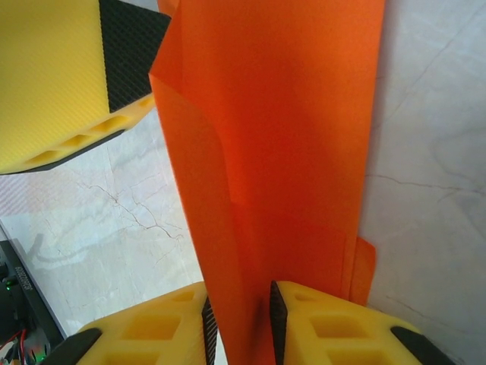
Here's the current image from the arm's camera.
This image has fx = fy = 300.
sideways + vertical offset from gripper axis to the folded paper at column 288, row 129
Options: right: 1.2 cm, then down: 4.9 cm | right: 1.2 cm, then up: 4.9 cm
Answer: right: 1.2 cm, then up: 4.9 cm
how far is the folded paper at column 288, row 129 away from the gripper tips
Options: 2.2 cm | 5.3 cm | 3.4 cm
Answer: 5.3 cm
